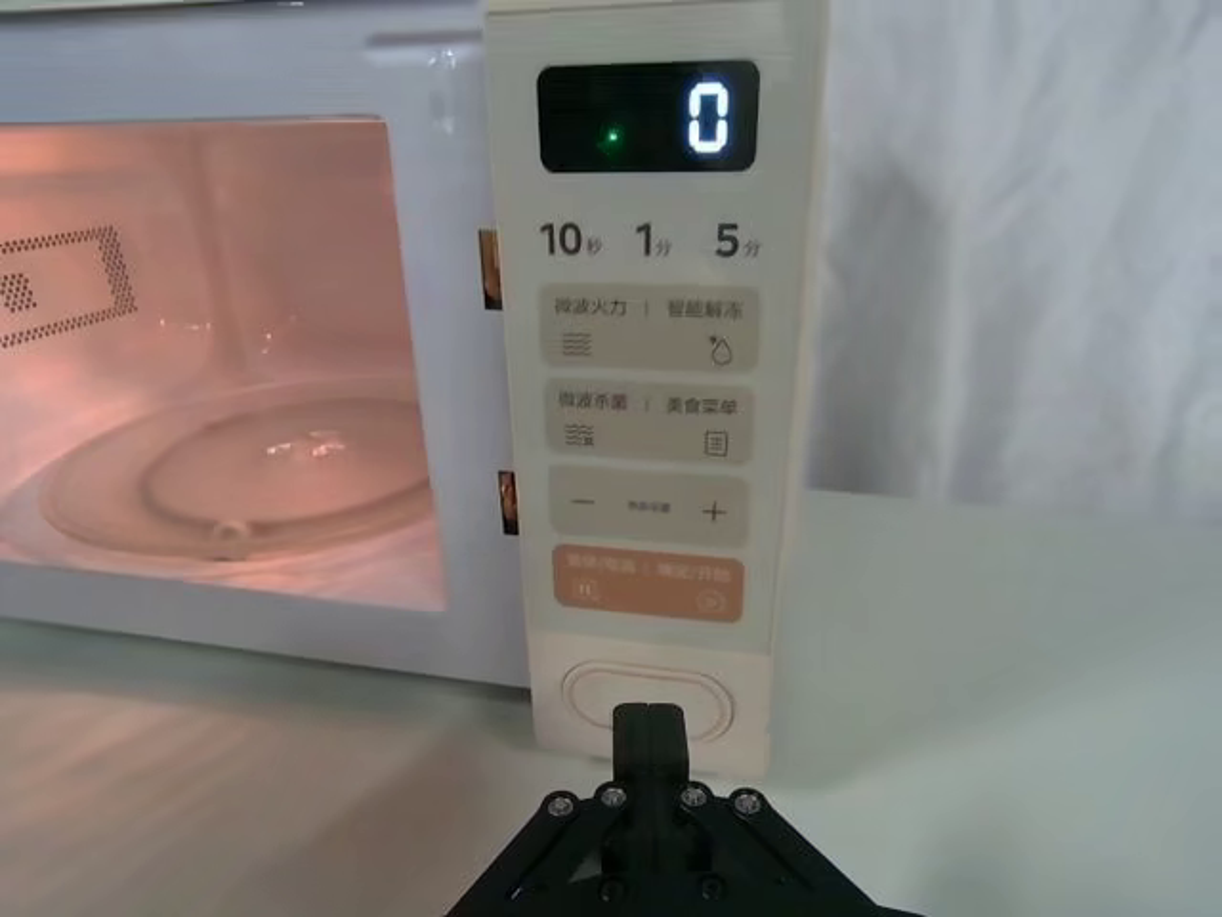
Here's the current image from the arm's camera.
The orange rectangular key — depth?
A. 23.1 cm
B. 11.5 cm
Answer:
A
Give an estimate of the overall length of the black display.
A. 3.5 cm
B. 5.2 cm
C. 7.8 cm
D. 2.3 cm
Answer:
B
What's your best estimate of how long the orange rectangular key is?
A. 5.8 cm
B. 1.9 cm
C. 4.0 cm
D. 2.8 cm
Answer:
A
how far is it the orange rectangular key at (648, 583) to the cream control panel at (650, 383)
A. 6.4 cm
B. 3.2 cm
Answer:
A
